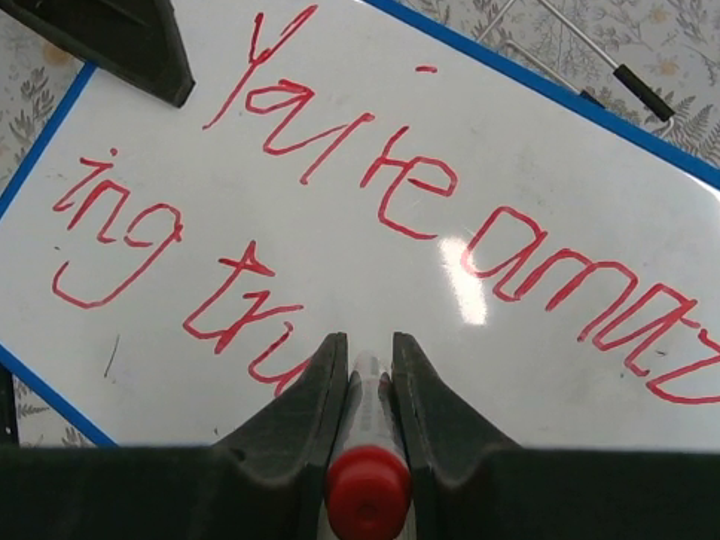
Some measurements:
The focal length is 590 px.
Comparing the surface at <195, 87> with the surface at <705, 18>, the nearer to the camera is the surface at <195, 87>.
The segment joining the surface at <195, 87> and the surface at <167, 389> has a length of 123 millimeters.
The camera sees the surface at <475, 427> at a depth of 89 millimeters.
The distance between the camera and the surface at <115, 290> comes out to 240 millimeters.
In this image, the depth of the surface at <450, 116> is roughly 221 millimeters.
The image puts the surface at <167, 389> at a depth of 232 millimeters.
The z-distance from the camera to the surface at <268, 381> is 225 millimeters.
